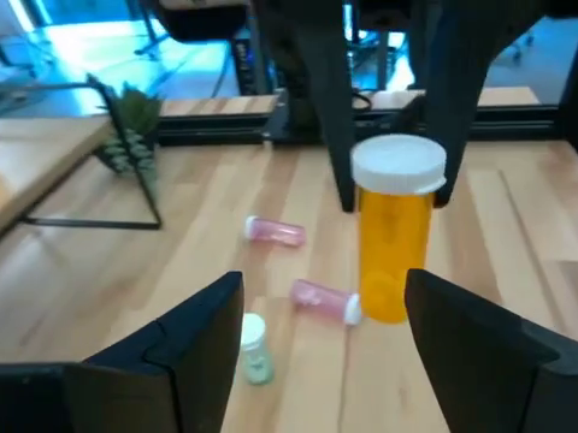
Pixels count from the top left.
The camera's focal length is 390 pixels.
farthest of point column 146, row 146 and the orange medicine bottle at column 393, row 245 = point column 146, row 146
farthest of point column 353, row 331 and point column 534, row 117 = point column 534, row 117
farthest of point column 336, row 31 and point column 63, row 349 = point column 63, row 349
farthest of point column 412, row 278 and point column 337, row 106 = point column 337, row 106
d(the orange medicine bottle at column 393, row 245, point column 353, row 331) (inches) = 9.2
